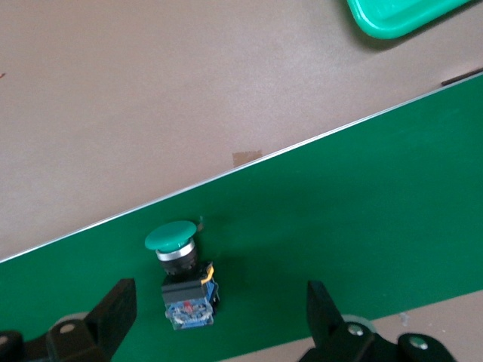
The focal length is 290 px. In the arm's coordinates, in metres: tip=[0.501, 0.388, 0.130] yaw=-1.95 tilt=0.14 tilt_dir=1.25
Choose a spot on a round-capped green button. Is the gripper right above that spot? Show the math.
Round-capped green button: pixel (170, 237)
Spot straight below the gripper: (240, 247)
Offset right in the picture ≈ -0.050 m
Offset up in the picture ≈ 0.013 m
Picture right, in the arm's axes = (cos(yaw), sin(yaw)) = (cos(-1.95), sin(-1.95)) = (-0.370, -0.929)
Picture up, in the arm's axes = (-sin(yaw), cos(yaw)) = (0.929, -0.370)
Move = offset right * picture right + offset up * picture up = -0.050 * (-0.370, -0.929) + 0.013 * (0.929, -0.370) = (0.031, 0.042) m
New position = tip + move = (0.501, 0.388) + (0.031, 0.042) = (0.532, 0.430) m
Length of the move = sqrt(0.031^2 + 0.042^2) = 0.052 m
Lined up (within 0.02 m)? 0.052 >= 0.02, so no
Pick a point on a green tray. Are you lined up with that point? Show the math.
Green tray: pixel (386, 19)
Spot straight below the gripper: (240, 247)
Offset right in the picture ≈ 0.123 m
Offset up in the picture ≈ 0.187 m
Picture right, in the arm's axes = (cos(yaw), sin(yaw)) = (cos(-1.95), sin(-1.95)) = (-0.370, -0.929)
Picture up, in the arm's axes = (-sin(yaw), cos(yaw)) = (0.929, -0.370)
Move = offset right * picture right + offset up * picture up = 0.123 * (-0.370, -0.929) + 0.187 * (0.929, -0.370) = (0.128, -0.183) m
New position = tip + move = (0.501, 0.388) + (0.128, -0.183) = (0.629, 0.205) m
Length of the move = sqrt(0.128^2 + (-0.183)^2) = 0.223 m
Lined up (within 0.02 m)? 0.223 >= 0.02, so no
